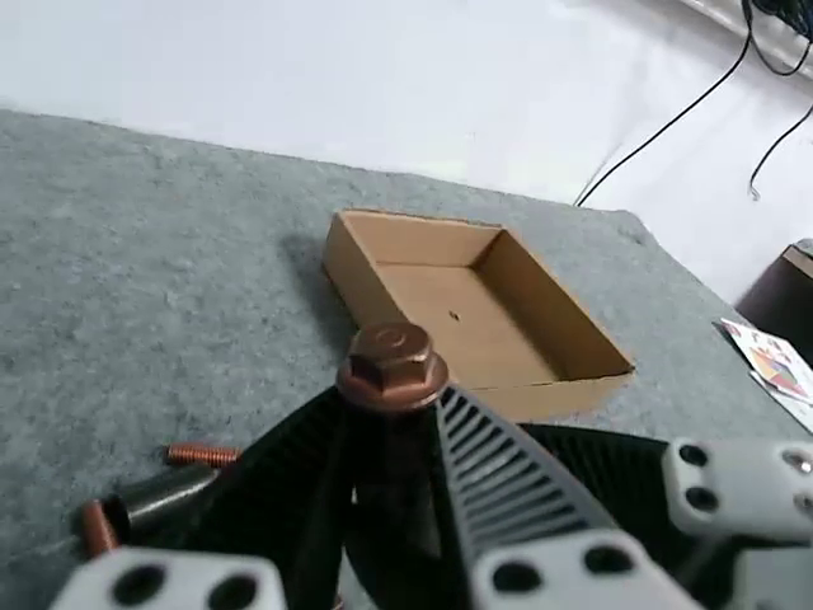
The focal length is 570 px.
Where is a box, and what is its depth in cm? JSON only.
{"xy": [517, 342], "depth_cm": 40.2}
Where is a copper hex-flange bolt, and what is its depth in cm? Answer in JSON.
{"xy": [390, 371], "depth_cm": 10.8}
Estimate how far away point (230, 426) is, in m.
0.25
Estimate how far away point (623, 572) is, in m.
0.07
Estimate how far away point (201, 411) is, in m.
0.25
